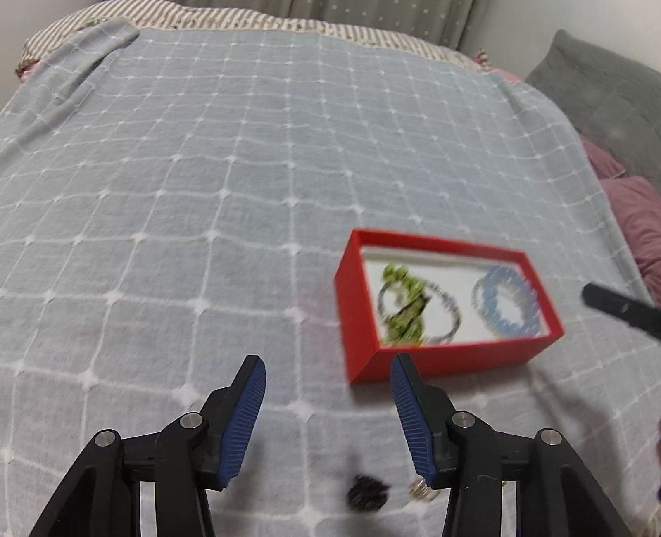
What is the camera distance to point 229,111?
17.45 inches

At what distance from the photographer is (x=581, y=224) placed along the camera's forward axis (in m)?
0.465

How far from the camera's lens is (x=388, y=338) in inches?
7.01

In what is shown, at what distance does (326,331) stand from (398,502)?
0.435 ft

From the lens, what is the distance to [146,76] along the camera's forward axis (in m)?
0.467

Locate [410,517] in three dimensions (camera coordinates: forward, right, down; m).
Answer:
(0.142, 0.050, 0.152)

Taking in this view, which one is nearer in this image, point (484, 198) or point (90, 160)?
point (90, 160)

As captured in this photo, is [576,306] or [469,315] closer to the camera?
[469,315]

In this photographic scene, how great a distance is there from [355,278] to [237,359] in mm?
95

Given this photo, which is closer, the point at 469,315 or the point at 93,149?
the point at 469,315

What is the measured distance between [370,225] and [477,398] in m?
0.195

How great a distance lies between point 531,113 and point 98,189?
88.2 cm

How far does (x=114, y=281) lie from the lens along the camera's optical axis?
0.657 ft

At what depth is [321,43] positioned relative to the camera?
23.14 inches

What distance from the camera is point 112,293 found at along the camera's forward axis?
19.3 centimetres

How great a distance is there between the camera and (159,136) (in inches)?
13.87

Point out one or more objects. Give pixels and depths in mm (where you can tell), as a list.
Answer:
- black hair tie [367, 494]
- blue bead bracelet [507, 305]
- small ring [422, 492]
- red jewelry box [446, 363]: 189 mm
- green bead bracelet [403, 314]

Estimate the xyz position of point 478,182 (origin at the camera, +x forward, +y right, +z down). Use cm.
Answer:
(46.8, 25.8, -16.5)
